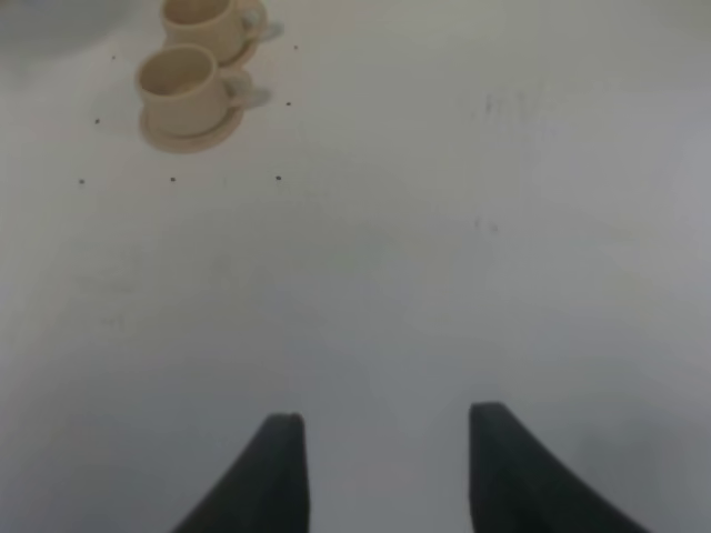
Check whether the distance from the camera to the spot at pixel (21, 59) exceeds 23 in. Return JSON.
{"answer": false}
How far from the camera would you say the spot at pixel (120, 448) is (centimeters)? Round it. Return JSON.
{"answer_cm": 10}
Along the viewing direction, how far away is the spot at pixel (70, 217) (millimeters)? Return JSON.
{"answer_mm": 351}
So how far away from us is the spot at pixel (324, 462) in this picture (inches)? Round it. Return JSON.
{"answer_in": 11}
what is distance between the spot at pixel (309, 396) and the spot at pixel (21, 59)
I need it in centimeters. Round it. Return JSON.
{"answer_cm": 30}
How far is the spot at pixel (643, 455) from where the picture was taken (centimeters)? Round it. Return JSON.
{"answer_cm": 10}
